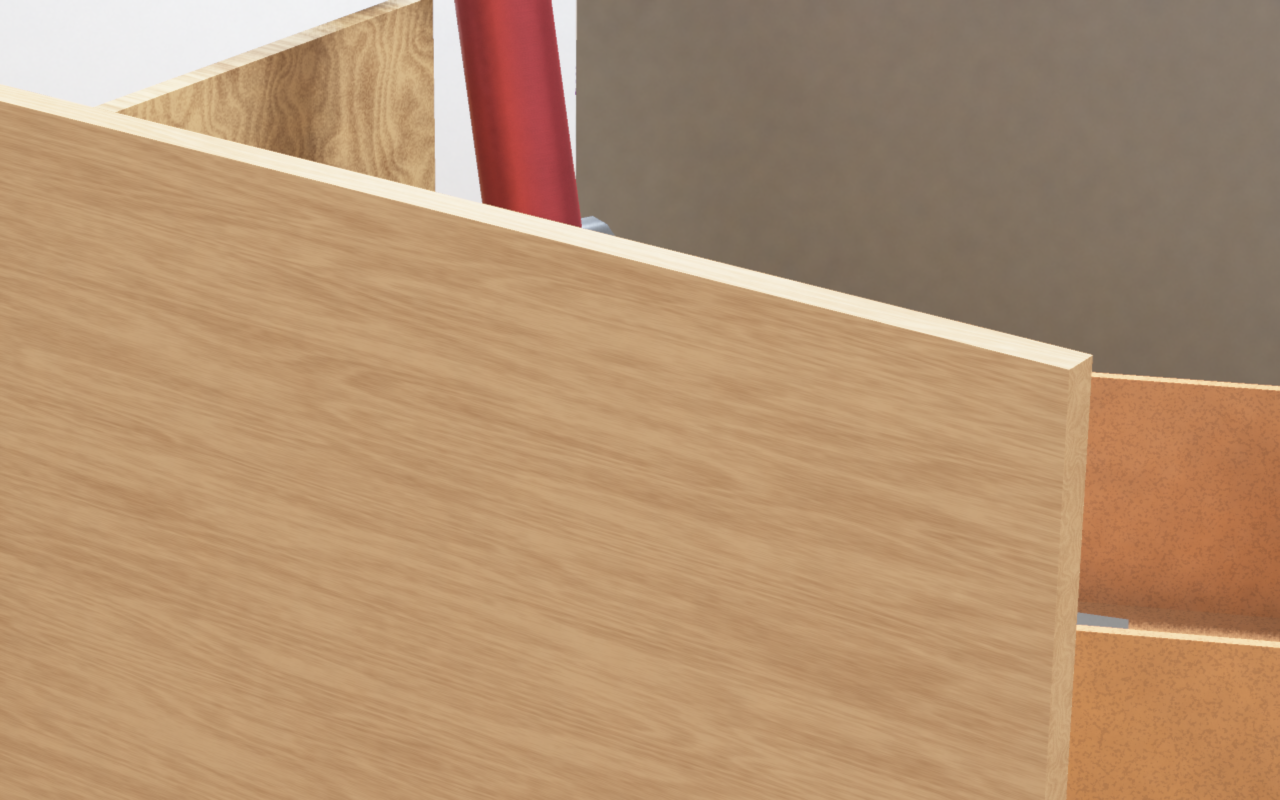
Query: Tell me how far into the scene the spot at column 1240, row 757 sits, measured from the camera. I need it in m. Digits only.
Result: 2.15
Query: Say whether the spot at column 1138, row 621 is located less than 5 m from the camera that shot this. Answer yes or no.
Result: yes
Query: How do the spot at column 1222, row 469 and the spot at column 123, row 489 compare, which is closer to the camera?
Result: spot at column 123, row 489
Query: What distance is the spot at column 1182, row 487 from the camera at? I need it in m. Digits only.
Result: 2.52
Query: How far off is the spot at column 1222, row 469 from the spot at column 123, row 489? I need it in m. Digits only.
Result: 0.90
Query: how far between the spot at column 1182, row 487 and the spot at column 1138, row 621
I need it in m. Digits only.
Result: 0.10
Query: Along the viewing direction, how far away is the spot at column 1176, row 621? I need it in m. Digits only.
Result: 2.54
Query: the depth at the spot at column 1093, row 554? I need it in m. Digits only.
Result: 2.55
